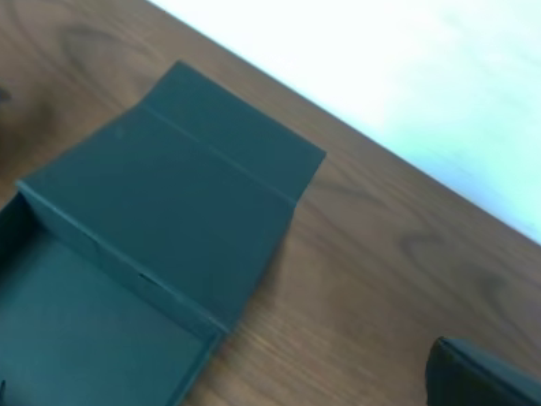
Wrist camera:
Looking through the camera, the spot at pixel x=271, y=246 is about 410 millimeters away.
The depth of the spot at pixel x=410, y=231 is 500 millimeters.
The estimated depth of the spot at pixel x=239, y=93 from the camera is 511 millimeters.
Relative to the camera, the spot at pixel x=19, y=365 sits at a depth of 343 millimeters.
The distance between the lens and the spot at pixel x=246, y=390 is 389 millimeters.
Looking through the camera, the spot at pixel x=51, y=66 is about 460 millimeters away.
